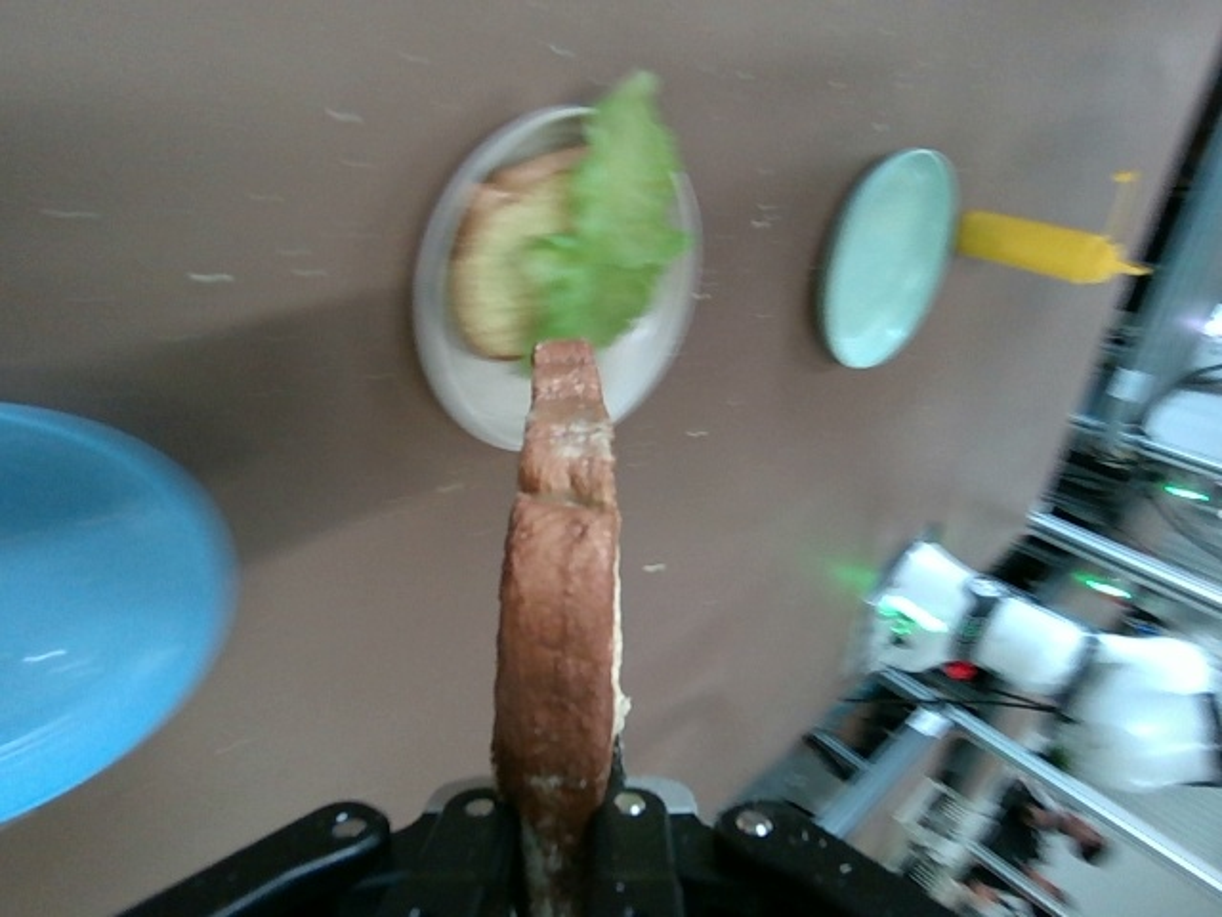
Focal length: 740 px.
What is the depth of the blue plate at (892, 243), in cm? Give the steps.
True size ~ 19.7 cm
Edges: (853, 365), (924, 149)
Apparent size = sqrt((924 - 853)**2 + (365 - 149)**2) = 227 px
Depth = focal length * true size / apparent size = 740 * 19.7 / 227 = 64.2 cm
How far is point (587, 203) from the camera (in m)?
0.386
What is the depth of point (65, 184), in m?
0.272
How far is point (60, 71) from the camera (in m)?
0.260
